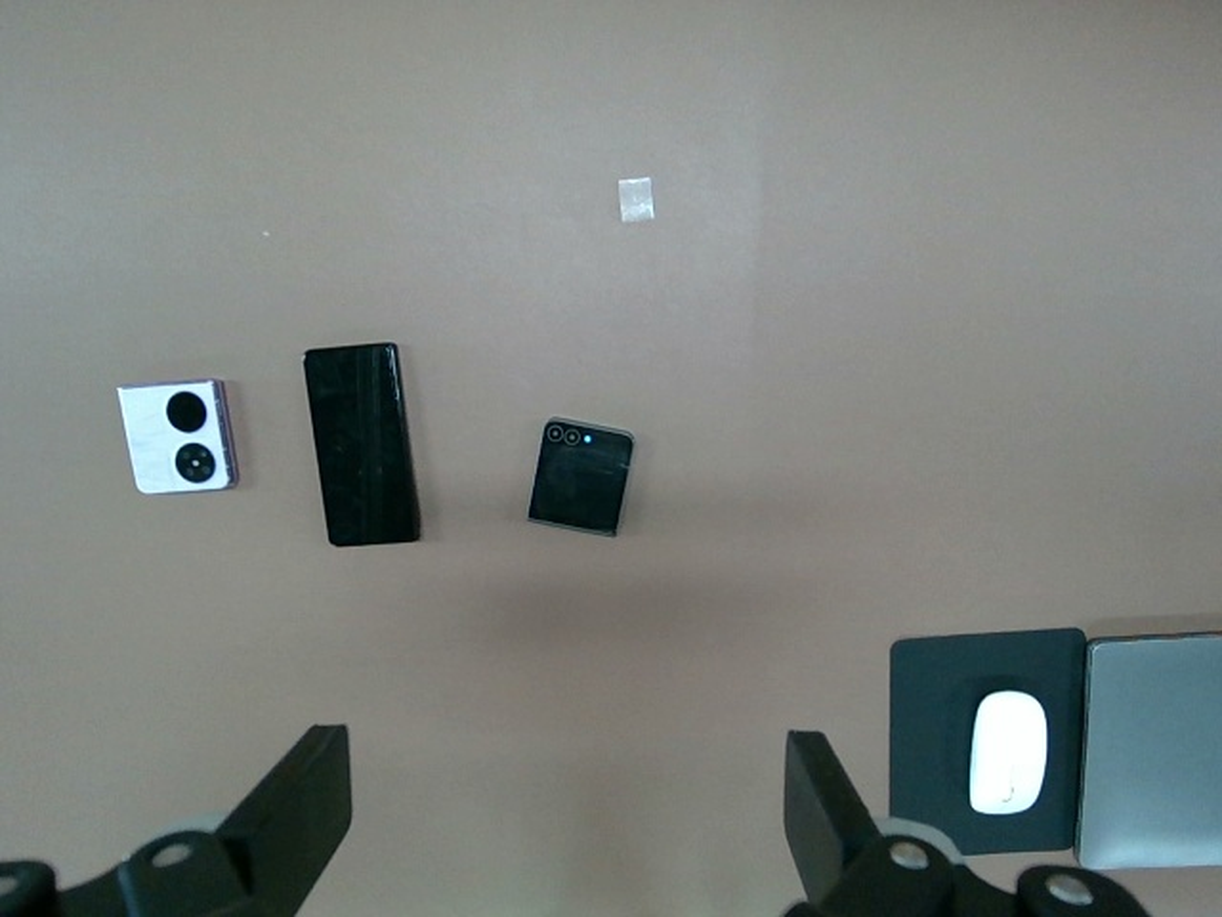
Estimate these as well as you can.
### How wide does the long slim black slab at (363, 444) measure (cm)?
7.5 cm or so.

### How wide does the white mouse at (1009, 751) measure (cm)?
6.1 cm or so.

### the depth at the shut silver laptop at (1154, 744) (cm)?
Its depth is about 61.2 cm.

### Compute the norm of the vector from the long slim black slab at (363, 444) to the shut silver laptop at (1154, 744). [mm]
roughly 692 mm

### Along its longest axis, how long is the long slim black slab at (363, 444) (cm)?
Around 15.4 cm, longest side.

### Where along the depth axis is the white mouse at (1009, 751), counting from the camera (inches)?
The depth is 24.1 in.

